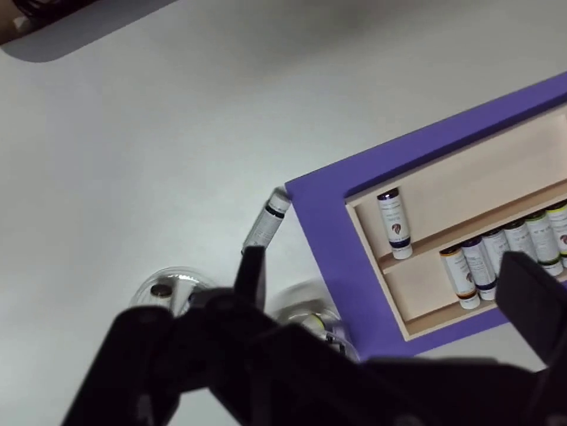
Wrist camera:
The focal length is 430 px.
Say the depth of pixel (438, 171). Answer in a sentence. I'd say 46.7 centimeters.
Quick one: depth of pixel (391, 305)? Tell me briefly. Somewhere near 48.4 centimeters.
How far from the camera would you say pixel (39, 167) is? Tell me briefly. Looks like 48.2 centimeters.
Give the depth of pixel (475, 174) relative to the camera. Answer in a sentence. Its depth is about 46.8 centimeters.
What's the camera's distance to pixel (32, 94)? Answer in a sentence. I'd estimate 46.4 centimeters.
distance from camera to pixel (332, 98)? Tell me briefly. Somewhere near 45.5 centimeters.
Range to pixel (75, 297)? Tell me briefly. Estimated at 52.0 centimeters.
